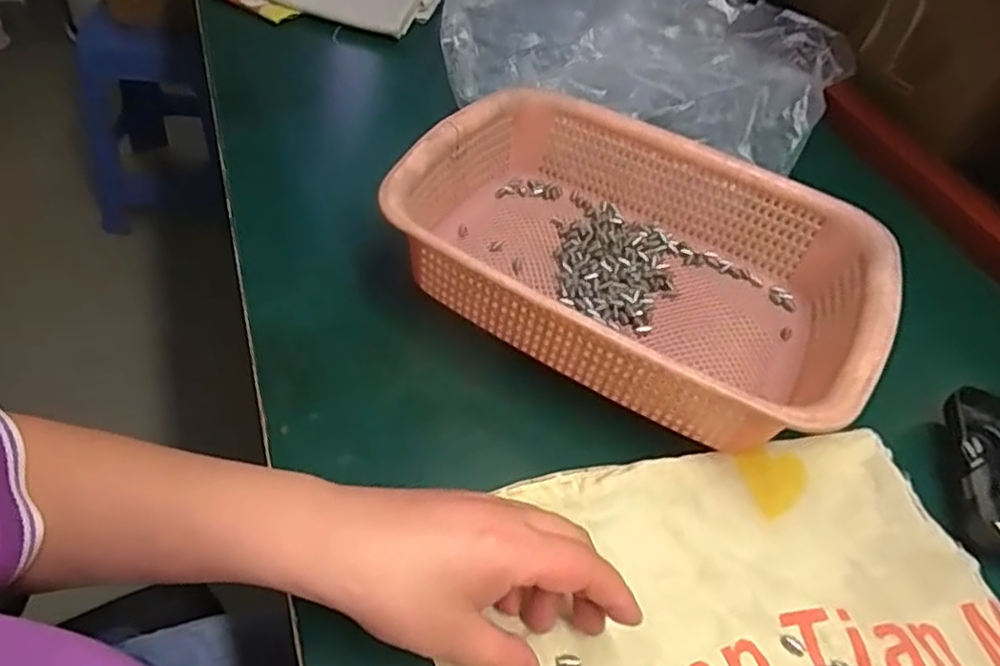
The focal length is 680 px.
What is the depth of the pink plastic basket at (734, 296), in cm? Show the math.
Edges: (390, 167), (883, 373)
Real size ~ 35.5 cm
Apparent size = sqrt((883 - 390)**2 + (373 - 167)**2) = 534 px
Distance = focal length * real size / apparent size = 680 * 35.5 / 534 = 45.2 cm
